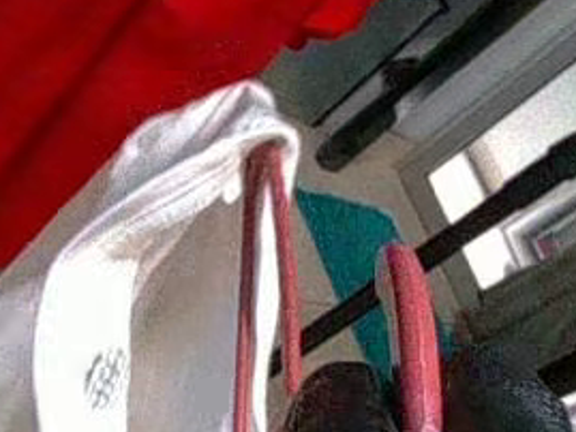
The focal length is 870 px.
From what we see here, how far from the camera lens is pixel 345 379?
82 millimetres

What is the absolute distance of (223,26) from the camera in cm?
75.8

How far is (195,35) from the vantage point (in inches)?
29.72

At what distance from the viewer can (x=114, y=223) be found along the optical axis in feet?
0.829

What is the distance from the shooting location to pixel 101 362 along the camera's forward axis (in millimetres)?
252

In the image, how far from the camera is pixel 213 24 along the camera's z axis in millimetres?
753

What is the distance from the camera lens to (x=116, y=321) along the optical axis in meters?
0.258

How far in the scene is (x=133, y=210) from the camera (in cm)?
25.3
